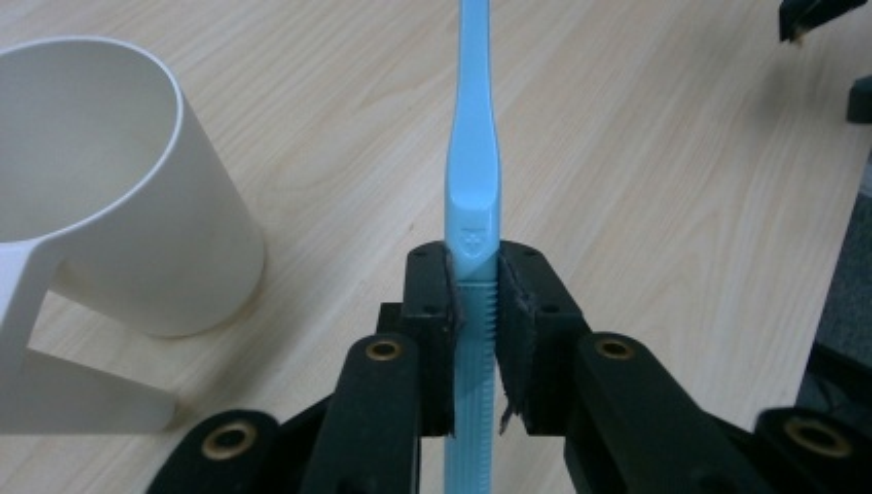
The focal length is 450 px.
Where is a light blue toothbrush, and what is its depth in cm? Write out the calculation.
Position in the image: (474, 186)
Opposite edges: (447, 247), (498, 247)
Size in pixels = 498 - 447 = 51 px
True size: about 1.1 cm
Distance from the camera = focal length * true size / size in pixels = 450 * 1.1 / 51 = 9.7 cm
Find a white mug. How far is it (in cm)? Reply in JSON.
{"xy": [114, 217], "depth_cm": 11.5}
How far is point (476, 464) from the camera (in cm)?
9.8
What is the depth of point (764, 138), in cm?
27.0
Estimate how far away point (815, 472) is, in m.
0.05
